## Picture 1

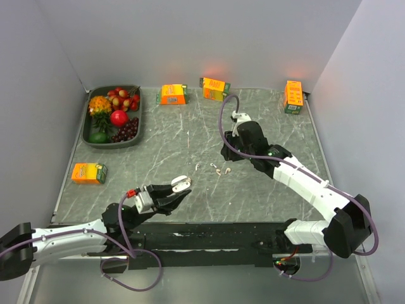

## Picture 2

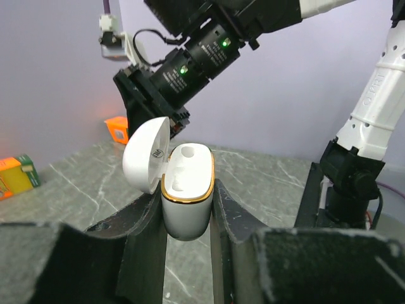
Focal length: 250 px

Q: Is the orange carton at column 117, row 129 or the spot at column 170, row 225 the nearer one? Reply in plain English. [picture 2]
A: The spot at column 170, row 225, it seems.
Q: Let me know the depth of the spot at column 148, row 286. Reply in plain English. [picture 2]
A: Somewhere near 81 millimetres.
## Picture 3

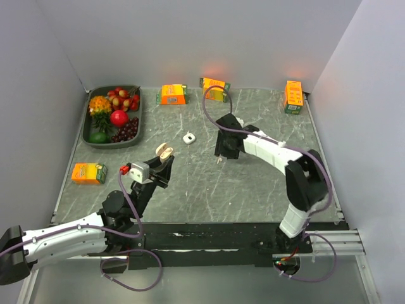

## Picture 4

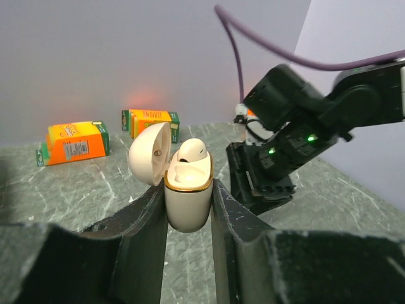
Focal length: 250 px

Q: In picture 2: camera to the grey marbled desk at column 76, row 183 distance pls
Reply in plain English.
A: About 640 millimetres from the camera.
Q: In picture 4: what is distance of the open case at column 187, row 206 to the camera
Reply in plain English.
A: Around 109 millimetres.
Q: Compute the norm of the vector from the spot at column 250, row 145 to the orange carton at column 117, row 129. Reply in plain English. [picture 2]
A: Just about 460 millimetres.
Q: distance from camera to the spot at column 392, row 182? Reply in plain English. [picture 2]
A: It's 582 millimetres away.
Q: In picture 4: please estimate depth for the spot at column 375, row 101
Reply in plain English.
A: Depth: 239 millimetres.
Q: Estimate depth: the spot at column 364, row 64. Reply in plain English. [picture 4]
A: The depth is 267 millimetres.
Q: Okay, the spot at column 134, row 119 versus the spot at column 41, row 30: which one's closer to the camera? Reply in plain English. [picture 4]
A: The spot at column 41, row 30, it seems.
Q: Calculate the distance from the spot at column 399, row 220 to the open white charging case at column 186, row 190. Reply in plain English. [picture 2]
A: Estimated: 536 millimetres.
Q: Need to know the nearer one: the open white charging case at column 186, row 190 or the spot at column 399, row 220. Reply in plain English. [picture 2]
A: It looks like the open white charging case at column 186, row 190 is nearer.
